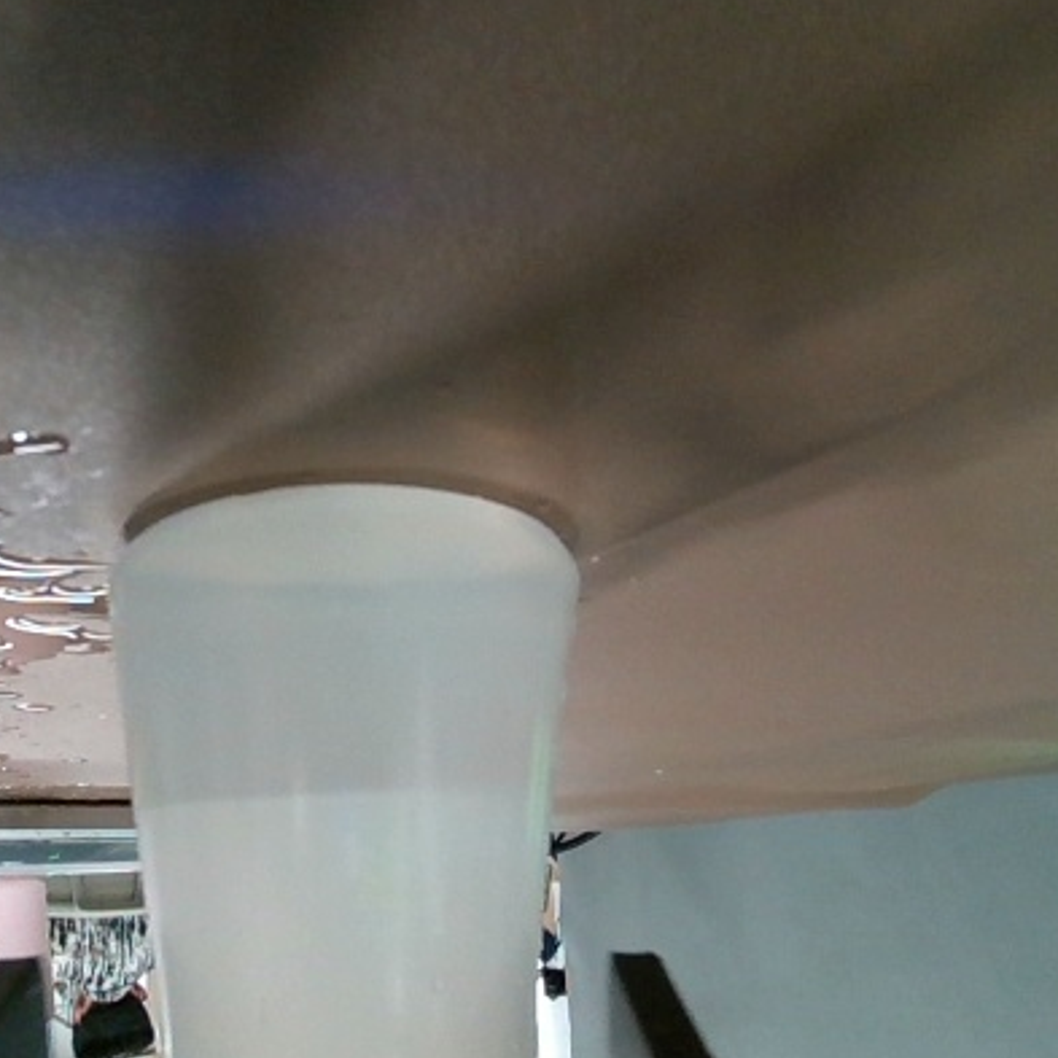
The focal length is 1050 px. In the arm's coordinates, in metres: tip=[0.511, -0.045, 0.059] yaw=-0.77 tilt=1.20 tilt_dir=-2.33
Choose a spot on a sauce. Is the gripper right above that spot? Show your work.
Sauce: at (4, 588)
Spot straight below the gripper: (329, 588)
Gap right in the picture ≈ -0.054 m
Gap up in the picture ≈ 0.006 m
Picture right, in the arm's axes = (cos(yaw), sin(yaw)) = (cos(-0.77), sin(-0.77)) = (0.718, -0.696)
Picture up, in the arm's axes = (-sin(yaw), cos(yaw)) = (0.696, 0.718)
Move = gap right × picture right + gap up × picture up = -0.054 × (0.718, -0.696) + 0.006 × (0.696, 0.718) = (-0.035, 0.042) m
Target = tip + move = (0.511, -0.045) + (-0.035, 0.042) = (0.476, -0.003) m
Length of the move = √((-0.035)² + 0.042²) = 0.055 m
Lined up (within 0.02 m)? 0.055 ≥ 0.02, so no
